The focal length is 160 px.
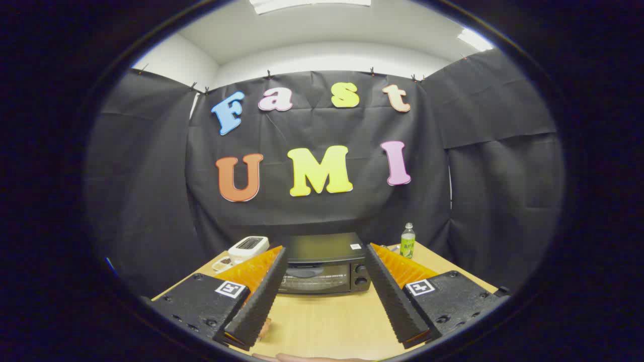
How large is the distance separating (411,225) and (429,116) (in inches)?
37.29

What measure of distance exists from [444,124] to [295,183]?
1.158 metres

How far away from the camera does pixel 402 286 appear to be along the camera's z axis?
0.067 m

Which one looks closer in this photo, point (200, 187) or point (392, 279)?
point (392, 279)

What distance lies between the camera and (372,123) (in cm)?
93.3

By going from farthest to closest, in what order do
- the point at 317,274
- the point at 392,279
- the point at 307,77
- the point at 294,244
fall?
the point at 307,77 > the point at 294,244 > the point at 317,274 > the point at 392,279

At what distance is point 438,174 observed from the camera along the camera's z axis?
0.899 m

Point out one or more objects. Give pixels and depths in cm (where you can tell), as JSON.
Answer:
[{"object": "pale wooden bench", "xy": [322, 322]}, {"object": "boxy black toaster oven", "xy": [324, 261], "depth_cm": 40.6}, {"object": "glossy white appliance", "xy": [248, 246], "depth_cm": 57.9}, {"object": "green plastic bottle", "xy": [407, 241], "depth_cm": 54.1}]

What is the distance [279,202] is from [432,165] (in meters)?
0.998

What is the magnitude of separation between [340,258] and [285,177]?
0.613 meters

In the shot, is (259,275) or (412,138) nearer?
(259,275)

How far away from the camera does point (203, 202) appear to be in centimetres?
79.1

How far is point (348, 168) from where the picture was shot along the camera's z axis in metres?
0.911

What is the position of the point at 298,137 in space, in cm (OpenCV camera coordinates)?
(-16.8, -32.1, 90.9)

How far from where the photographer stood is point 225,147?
2.849 ft

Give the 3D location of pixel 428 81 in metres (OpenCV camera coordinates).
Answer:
(0.855, -0.992, 0.850)

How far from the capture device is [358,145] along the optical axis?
0.926 metres

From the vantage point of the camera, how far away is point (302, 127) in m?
0.912
